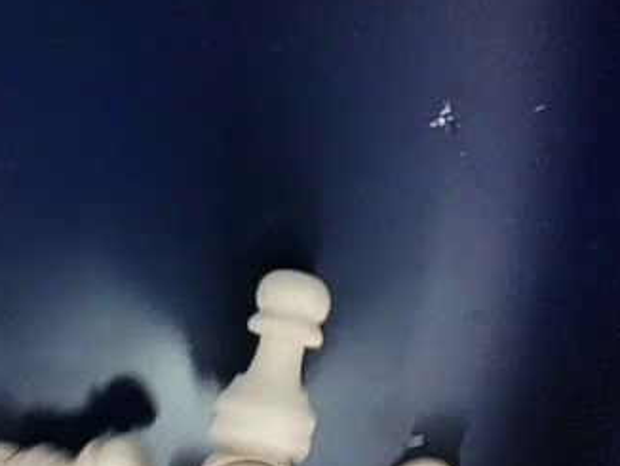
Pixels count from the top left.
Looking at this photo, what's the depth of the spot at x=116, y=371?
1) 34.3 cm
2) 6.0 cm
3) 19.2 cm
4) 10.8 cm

4)

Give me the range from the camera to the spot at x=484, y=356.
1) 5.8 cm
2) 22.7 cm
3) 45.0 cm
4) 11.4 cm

4)

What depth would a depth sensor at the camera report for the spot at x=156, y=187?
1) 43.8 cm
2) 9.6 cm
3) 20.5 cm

2)

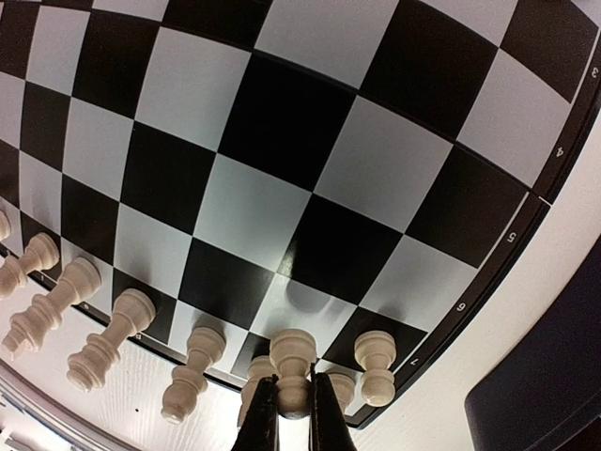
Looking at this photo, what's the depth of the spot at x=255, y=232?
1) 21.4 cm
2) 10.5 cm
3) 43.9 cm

2)

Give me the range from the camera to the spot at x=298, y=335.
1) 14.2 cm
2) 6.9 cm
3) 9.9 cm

3)

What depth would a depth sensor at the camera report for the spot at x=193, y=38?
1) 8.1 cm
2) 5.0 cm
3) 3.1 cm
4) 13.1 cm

1)

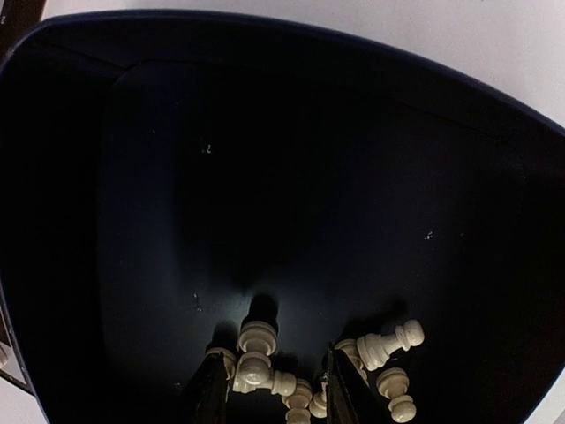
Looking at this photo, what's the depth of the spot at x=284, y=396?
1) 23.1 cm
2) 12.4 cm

2)

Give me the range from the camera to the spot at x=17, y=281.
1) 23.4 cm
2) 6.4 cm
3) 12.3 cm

2)

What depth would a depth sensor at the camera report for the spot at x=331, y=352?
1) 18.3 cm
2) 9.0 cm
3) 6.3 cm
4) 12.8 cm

2)

